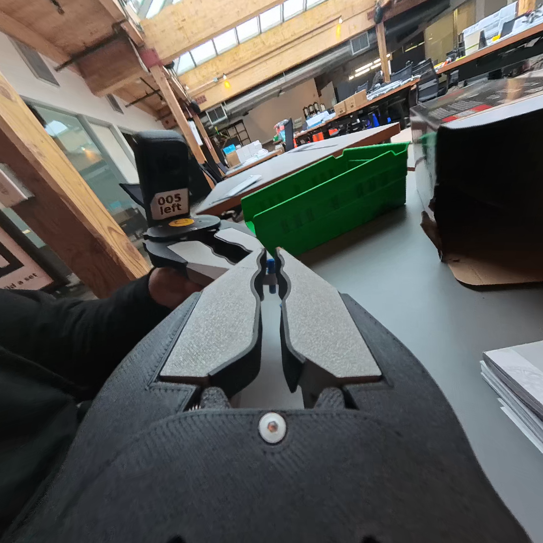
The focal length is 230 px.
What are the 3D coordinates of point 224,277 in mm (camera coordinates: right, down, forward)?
(-22, 3, 106)

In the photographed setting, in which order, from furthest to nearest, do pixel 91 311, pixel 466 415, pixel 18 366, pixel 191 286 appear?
pixel 91 311
pixel 18 366
pixel 191 286
pixel 466 415

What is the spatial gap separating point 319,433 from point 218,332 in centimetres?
4.2

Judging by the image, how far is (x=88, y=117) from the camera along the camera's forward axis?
3.707 metres

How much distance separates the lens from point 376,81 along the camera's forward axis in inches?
152.61

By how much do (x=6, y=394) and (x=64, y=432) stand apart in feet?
0.232

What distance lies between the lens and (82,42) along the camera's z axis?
3.553 m

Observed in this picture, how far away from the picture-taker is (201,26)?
3.859 meters

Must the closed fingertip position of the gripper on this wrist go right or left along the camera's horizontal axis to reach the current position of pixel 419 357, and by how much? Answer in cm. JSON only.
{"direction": "right", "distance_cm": 12.1}

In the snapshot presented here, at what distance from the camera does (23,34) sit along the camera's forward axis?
2.923 metres

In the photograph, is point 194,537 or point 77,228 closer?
point 194,537

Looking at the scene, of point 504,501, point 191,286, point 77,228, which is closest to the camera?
point 504,501

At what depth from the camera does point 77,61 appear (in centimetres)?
351.6

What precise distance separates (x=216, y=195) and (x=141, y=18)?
17.335 ft

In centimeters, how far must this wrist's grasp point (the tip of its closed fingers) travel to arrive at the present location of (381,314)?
15.4

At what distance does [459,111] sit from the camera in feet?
0.725

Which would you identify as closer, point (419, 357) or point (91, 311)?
point (419, 357)

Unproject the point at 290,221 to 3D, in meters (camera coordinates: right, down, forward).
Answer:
(0.031, -0.083, 0.376)

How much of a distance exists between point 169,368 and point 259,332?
3.0 centimetres

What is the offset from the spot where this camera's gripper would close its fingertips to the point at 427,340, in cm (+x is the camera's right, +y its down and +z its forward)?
(13.4, 7.3, 4.2)

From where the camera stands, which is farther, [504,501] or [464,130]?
[464,130]

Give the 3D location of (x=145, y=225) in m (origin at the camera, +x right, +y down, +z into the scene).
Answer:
(-2.397, -0.882, 4.344)

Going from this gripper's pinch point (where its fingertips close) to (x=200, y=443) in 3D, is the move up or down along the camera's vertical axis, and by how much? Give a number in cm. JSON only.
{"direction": "down", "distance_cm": 5.0}

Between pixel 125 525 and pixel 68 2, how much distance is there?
525.1 centimetres

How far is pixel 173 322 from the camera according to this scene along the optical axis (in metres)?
0.081

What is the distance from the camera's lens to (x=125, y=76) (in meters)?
3.997

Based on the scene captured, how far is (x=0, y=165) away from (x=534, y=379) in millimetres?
1152
